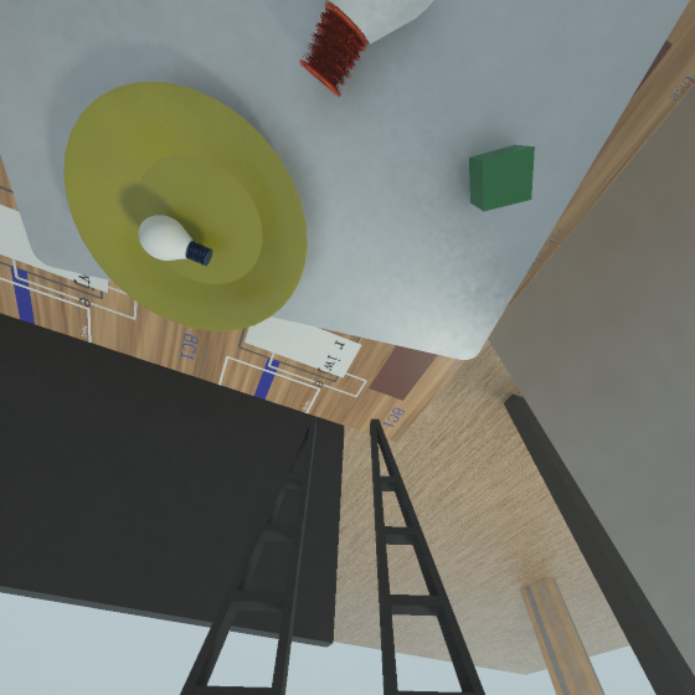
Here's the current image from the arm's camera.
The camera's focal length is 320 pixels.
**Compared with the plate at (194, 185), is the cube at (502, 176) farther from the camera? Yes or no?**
no

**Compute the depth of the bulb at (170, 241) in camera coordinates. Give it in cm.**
21cm

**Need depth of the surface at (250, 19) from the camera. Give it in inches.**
7in

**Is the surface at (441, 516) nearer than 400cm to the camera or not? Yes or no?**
yes

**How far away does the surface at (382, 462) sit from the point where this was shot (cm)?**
170cm

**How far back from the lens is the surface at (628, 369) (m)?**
0.47m

